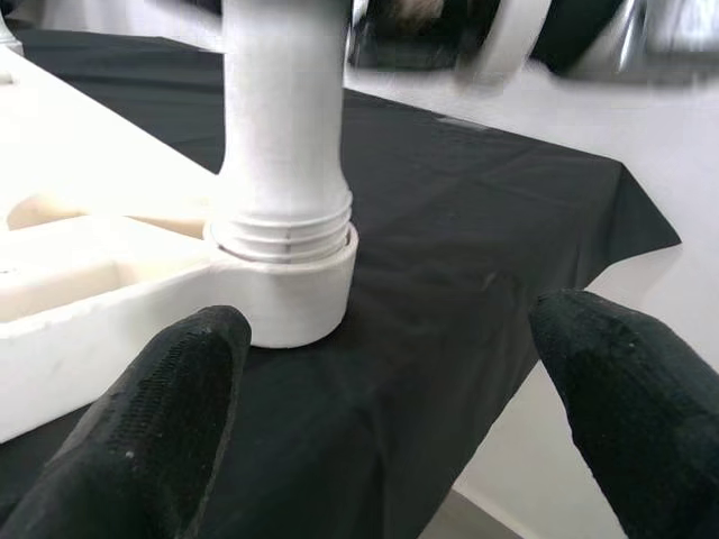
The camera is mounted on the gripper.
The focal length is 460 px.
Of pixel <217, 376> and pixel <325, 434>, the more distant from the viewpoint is pixel <325, 434>.
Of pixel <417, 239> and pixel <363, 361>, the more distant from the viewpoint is pixel <417, 239>.
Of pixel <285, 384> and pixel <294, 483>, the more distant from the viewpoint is pixel <285, 384>.
